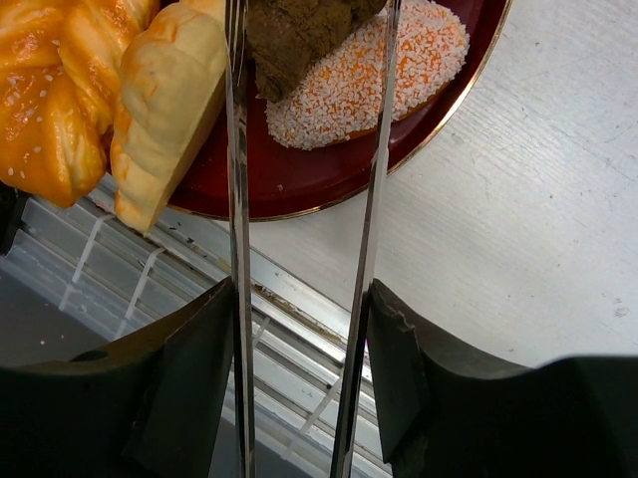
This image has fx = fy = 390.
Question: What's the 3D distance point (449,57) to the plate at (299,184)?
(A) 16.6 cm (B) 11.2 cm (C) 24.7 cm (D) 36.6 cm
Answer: B

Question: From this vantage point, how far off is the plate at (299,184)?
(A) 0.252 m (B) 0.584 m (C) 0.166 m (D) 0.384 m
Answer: A

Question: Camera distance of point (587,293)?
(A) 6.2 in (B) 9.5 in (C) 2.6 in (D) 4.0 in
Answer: B

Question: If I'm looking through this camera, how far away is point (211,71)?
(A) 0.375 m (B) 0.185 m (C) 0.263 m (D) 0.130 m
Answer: B

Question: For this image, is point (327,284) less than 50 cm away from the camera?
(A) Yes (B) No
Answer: A

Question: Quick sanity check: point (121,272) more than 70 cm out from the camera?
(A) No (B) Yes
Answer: A

